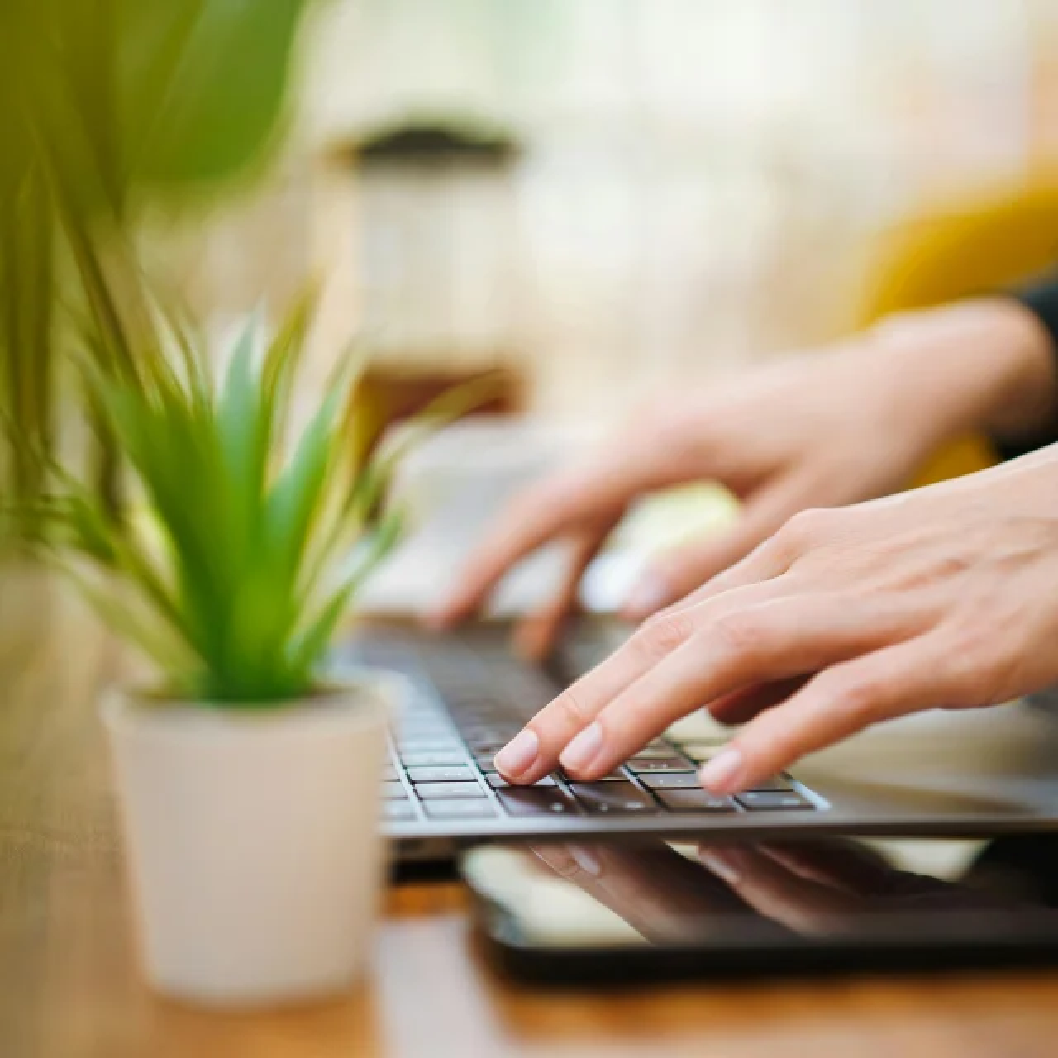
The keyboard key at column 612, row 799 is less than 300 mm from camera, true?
No.

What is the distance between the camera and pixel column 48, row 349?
Roughly 455 mm.

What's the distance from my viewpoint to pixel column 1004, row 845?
Roughly 487 mm.

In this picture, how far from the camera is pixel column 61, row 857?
Roughly 501 mm.

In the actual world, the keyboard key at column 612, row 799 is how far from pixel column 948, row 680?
Roughly 82 mm.

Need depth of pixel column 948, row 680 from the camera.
Roughly 521 mm.

